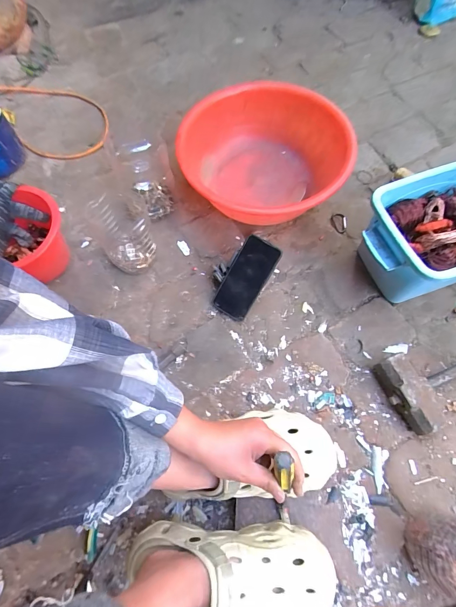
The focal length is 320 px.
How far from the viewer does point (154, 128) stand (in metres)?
0.866

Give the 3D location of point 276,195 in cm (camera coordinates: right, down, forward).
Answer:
(11.8, -26.2, 77.4)

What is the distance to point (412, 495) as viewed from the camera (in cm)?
49.6

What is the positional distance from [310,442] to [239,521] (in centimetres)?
15.6

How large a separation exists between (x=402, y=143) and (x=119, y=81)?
83.5cm

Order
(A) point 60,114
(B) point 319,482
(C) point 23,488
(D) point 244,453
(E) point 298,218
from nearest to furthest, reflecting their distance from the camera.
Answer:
(C) point 23,488 < (D) point 244,453 < (B) point 319,482 < (E) point 298,218 < (A) point 60,114

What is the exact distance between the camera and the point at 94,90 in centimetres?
97.6

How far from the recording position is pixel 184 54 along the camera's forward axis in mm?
964

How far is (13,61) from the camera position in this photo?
95.6 cm

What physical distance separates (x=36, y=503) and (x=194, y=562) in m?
0.239

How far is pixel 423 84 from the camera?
851 millimetres

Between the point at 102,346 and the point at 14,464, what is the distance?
11.6cm

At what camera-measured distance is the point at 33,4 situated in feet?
3.465

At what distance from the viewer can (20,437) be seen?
8.07 inches

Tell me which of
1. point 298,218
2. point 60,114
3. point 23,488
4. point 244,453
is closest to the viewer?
point 23,488

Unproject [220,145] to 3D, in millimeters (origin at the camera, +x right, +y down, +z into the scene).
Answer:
(-19, -381, 769)

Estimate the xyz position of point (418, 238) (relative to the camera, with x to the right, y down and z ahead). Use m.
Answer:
(0.329, -0.113, 0.556)

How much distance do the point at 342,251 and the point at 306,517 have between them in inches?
19.42

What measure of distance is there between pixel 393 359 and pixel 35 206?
2.358ft

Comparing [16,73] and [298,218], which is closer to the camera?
[298,218]

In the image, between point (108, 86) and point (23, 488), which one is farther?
point (108, 86)

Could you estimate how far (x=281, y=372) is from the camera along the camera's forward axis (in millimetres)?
585

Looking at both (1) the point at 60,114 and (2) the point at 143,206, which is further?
(1) the point at 60,114
